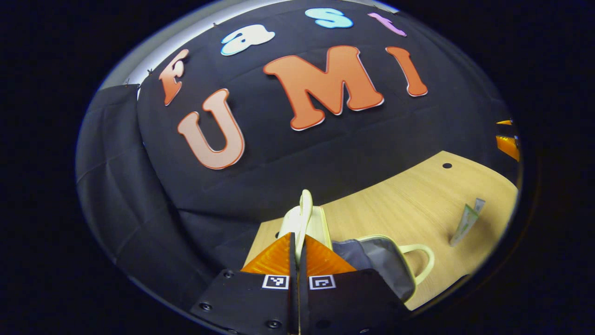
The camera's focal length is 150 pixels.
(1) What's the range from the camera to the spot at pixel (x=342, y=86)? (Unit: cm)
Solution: 42.0
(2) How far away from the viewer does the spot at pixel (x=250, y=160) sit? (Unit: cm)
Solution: 58.7
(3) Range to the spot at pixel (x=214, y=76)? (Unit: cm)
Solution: 40.4
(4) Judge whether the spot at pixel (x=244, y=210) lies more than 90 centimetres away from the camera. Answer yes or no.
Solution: no
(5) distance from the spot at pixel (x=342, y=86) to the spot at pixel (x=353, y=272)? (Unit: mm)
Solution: 550
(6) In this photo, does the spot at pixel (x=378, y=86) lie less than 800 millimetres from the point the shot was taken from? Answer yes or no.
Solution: yes
